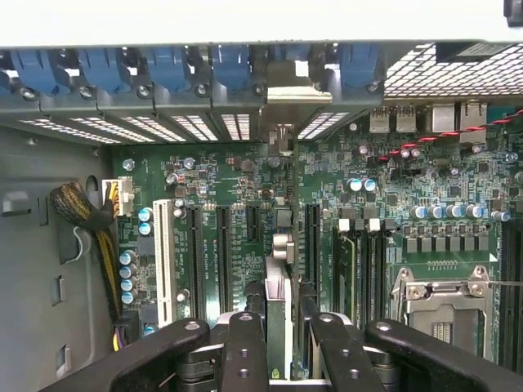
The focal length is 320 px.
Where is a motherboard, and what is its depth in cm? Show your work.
Location: (404, 220)
Edge pixels: (118, 227), (502, 242)
Size in pixels = √((502 − 118)² + (242 − 227)²) = 384 px
True size ≈ 27.6 cm
Distance from the camera = focal length × true size / size in pixels = 320 × 27.6 / 384 = 23.0 cm
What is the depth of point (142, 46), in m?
0.074
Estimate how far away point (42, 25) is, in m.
0.070
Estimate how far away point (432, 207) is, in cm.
22.3
